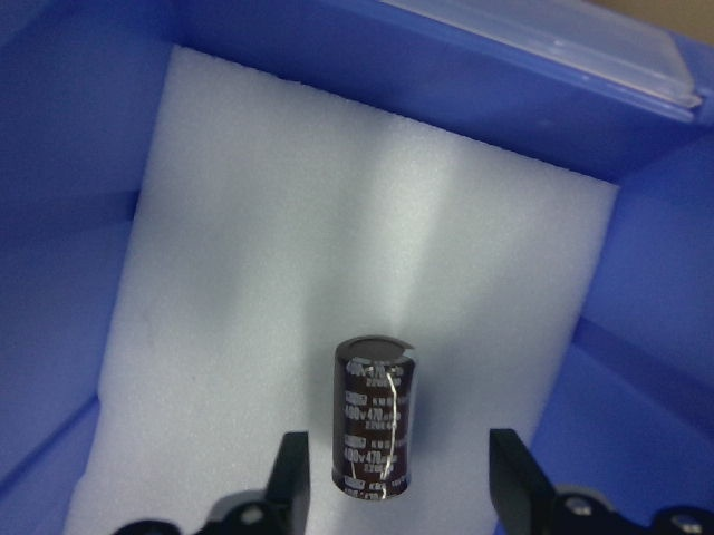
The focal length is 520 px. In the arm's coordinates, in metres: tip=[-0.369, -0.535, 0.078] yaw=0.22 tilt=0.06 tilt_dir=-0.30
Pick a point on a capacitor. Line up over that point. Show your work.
Capacitor: at (375, 367)
Where the gripper would land: (387, 412)
Gap right in the picture ≈ -0.004 m
Gap up in the picture ≈ 0.017 m
Picture right, in the arm's axes = (cos(yaw), sin(yaw)) = (cos(0.22), sin(0.22)) = (0.976, 0.218)
Picture up, in the arm's axes = (-sin(yaw), cos(yaw)) = (-0.218, 0.976)
Move = gap right × picture right + gap up × picture up = -0.004 × (0.976, 0.218) + 0.017 × (-0.218, 0.976) = (-0.008, 0.016) m
Target = tip + move = (-0.369, -0.535) + (-0.008, 0.016) = (-0.377, -0.519) m
Distance to move = √((-0.008)² + 0.016²) = 0.018 m
Lined up before moving (within 0.02 m)? 0.018 < 0.02, so yes
